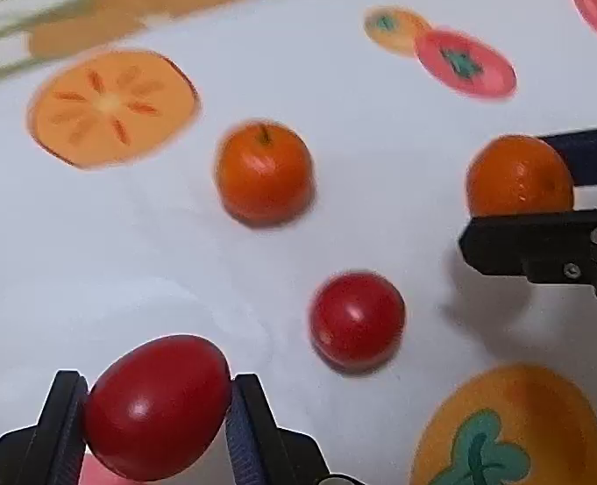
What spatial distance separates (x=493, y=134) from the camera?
256 millimetres

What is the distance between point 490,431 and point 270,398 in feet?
0.261

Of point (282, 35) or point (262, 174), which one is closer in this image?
point (262, 174)

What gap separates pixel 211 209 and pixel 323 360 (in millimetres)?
75

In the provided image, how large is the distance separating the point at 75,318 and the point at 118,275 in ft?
0.076

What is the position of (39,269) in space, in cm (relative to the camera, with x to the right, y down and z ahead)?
(-9.8, 1.0, 19.0)

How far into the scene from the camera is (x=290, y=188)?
0.656 ft

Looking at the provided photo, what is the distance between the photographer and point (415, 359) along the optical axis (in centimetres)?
18.7

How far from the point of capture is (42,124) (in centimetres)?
23.2

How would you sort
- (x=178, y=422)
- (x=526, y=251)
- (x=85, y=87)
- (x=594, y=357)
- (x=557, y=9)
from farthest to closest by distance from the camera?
(x=557, y=9)
(x=85, y=87)
(x=594, y=357)
(x=526, y=251)
(x=178, y=422)

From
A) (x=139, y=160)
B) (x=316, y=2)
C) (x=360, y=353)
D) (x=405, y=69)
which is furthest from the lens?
(x=316, y=2)

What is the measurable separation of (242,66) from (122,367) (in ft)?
0.655

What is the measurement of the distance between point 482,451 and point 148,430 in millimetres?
124

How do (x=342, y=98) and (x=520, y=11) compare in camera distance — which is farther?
(x=520, y=11)

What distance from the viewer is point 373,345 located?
16.9 cm

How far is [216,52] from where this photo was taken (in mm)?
271

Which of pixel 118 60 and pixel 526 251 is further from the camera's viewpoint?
pixel 118 60

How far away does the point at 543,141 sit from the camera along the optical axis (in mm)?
160

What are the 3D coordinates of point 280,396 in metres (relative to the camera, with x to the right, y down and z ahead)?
(-0.005, 0.051, 0.174)

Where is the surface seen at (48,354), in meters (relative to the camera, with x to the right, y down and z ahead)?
(-0.086, 0.040, 0.172)

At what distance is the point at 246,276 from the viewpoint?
0.650 feet

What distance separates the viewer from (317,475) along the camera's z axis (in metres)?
0.085
